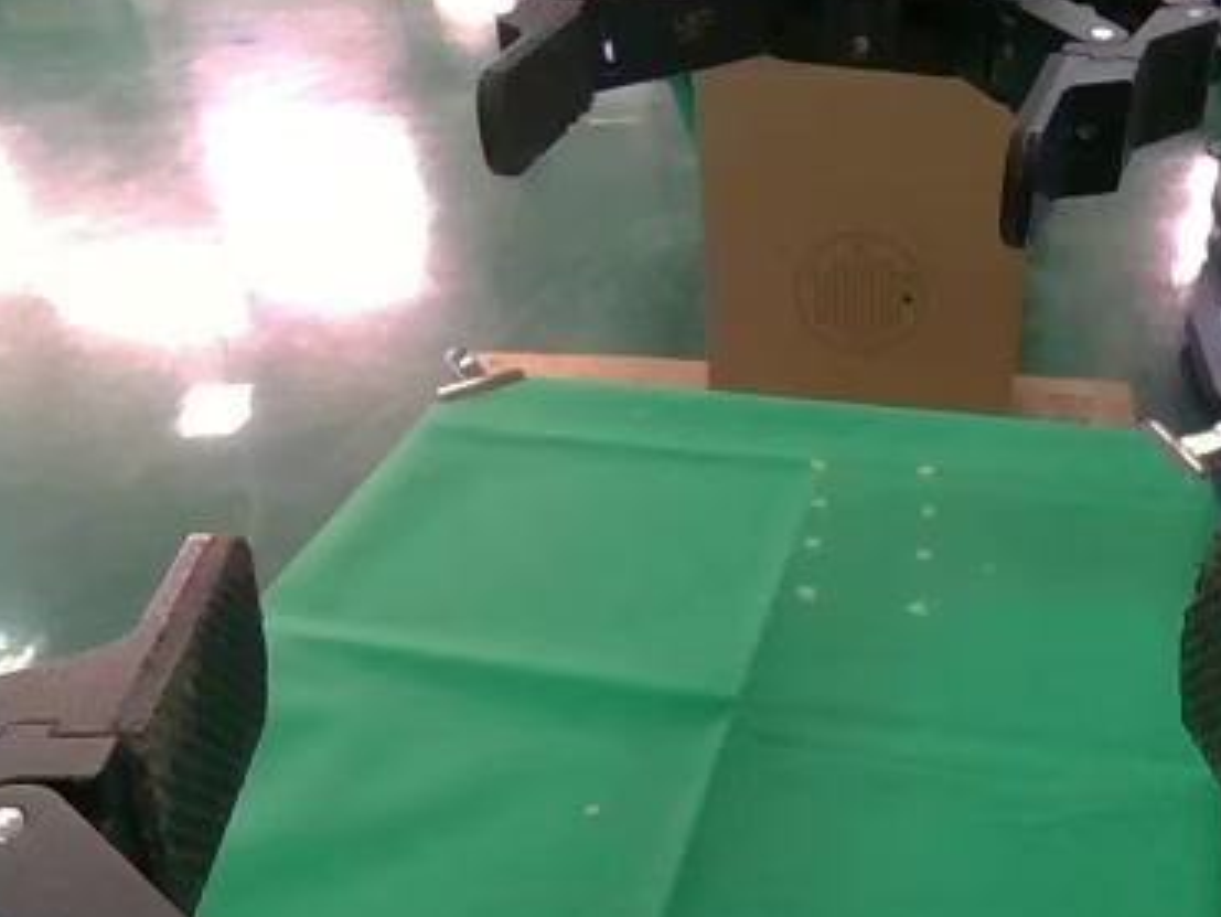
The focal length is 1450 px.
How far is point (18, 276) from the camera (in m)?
3.467
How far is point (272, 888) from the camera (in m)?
0.762
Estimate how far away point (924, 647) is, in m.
0.915
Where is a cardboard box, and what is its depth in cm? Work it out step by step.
Pixel: (865, 276)
Edge pixels: (705, 223), (1005, 246)
Size in the image = sqrt((1005 - 705)**2 + (246 - 223)**2) = 301 px
True size ~ 39.7 cm
Distance = focal length * true size / size in the image = 1450 * 39.7 / 301 = 191.2 cm
